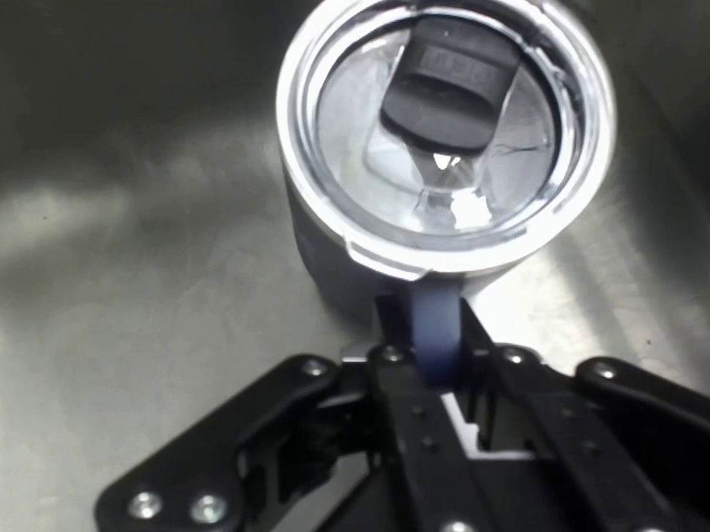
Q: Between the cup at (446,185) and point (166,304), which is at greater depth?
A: point (166,304)
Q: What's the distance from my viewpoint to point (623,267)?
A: about 25.6cm
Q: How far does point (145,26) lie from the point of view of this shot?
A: about 24.0cm
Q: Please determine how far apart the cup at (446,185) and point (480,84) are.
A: about 2.8cm
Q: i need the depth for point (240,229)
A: about 27.4cm
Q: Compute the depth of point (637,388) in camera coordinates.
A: about 11.7cm
